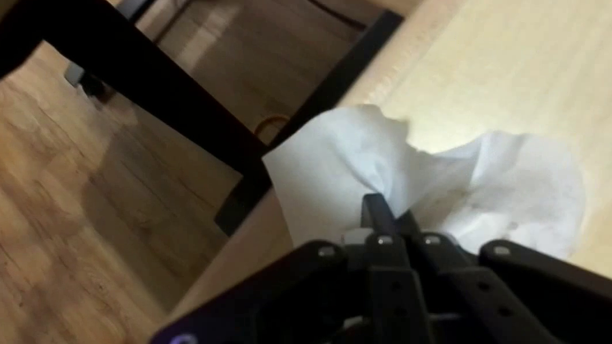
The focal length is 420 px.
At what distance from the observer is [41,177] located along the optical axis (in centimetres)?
136.6

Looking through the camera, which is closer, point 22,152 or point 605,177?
point 605,177

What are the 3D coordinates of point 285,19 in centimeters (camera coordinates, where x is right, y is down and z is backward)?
(-5.8, -44.0, -123.6)

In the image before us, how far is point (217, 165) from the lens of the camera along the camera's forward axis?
115.3 centimetres

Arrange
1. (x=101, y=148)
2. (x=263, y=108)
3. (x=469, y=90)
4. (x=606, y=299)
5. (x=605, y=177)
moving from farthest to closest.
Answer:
(x=101, y=148) > (x=263, y=108) > (x=469, y=90) > (x=605, y=177) > (x=606, y=299)

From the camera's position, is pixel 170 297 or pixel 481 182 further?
pixel 170 297

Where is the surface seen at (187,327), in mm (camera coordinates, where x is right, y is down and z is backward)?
(-26, 34, -90)

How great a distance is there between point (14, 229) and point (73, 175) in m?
0.26

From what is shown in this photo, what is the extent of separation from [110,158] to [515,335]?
4.503 ft

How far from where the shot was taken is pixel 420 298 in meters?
0.09

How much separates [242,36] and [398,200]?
1206 mm

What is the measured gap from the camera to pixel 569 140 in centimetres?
16.7

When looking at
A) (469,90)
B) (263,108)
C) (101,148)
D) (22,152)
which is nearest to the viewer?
(469,90)

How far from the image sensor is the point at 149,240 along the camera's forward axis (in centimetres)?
115.0

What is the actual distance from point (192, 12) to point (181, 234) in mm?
722

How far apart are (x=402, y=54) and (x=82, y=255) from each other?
1253 millimetres

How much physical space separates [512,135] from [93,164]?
1354 mm

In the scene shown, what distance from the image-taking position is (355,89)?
209mm

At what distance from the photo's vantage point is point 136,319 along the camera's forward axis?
3.559 ft

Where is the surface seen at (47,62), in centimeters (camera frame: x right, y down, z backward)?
(-92.0, -39.0, -153.2)

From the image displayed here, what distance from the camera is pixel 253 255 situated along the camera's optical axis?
196 mm

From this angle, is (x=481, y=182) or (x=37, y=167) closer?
(x=481, y=182)

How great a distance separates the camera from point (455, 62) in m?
0.19
